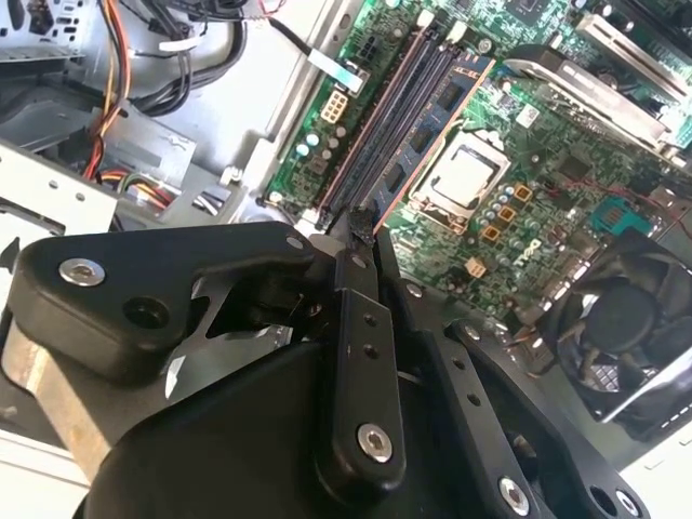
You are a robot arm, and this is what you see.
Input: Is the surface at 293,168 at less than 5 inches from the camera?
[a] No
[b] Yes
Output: a
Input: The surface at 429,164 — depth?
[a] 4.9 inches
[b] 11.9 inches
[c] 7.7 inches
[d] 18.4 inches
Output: b
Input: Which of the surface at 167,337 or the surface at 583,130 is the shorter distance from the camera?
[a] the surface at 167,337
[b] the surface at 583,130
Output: a
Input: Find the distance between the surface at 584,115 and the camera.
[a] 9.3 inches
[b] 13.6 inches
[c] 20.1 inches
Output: a
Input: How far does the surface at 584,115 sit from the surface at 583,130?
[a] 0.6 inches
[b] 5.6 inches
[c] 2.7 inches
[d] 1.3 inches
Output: c
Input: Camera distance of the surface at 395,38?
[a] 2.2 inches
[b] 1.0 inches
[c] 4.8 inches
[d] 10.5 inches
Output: d
